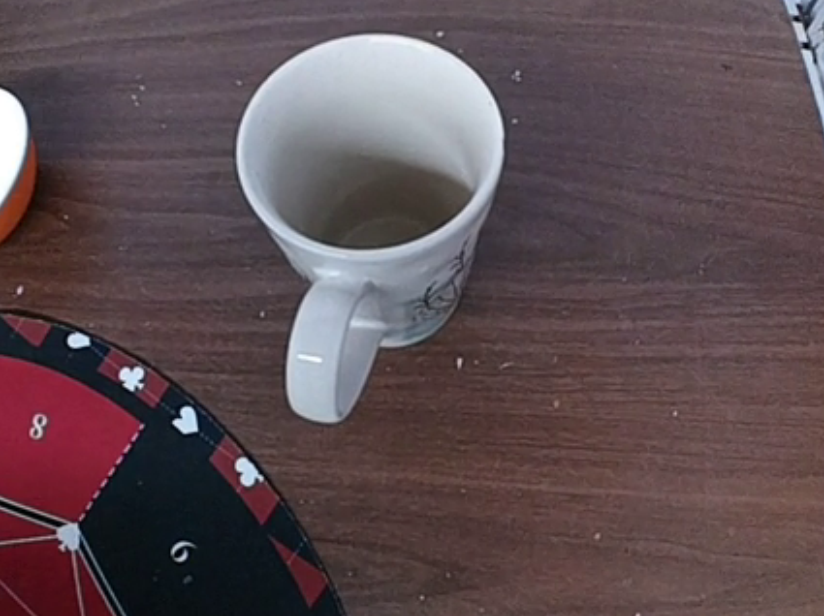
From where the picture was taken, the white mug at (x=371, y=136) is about 27.8 centimeters away.
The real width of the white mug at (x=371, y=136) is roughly 7.1 centimeters.
